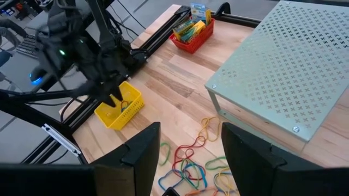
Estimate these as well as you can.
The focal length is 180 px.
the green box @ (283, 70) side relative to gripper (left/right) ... right
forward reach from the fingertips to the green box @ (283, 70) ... 25.0 centimetres
